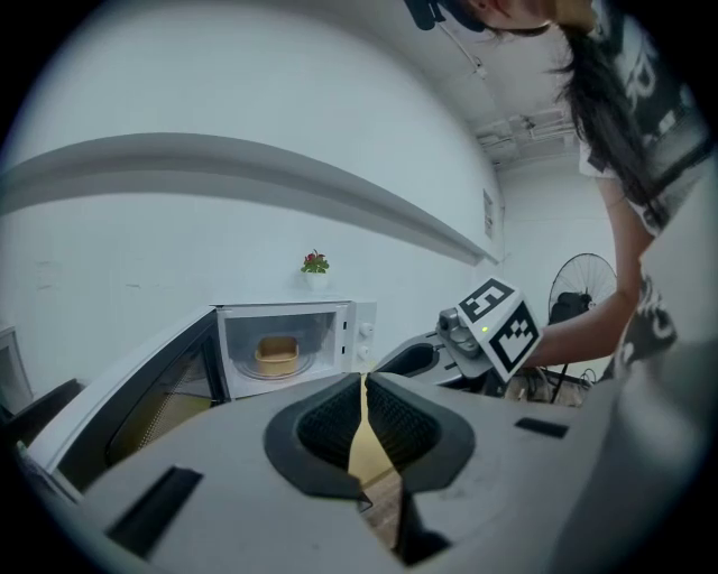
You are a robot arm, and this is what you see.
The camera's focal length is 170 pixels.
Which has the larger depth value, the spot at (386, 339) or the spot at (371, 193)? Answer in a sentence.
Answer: Checking the spot at (386, 339) against the spot at (371, 193), the farther from the camera turns out to be the spot at (386, 339).
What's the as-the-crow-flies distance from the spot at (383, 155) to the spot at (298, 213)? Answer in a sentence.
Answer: The real-world distance between the spot at (383, 155) and the spot at (298, 213) is approximately 52.1 cm.
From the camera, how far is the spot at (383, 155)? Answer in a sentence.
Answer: The spot at (383, 155) has a depth from the camera of 73.1 cm.
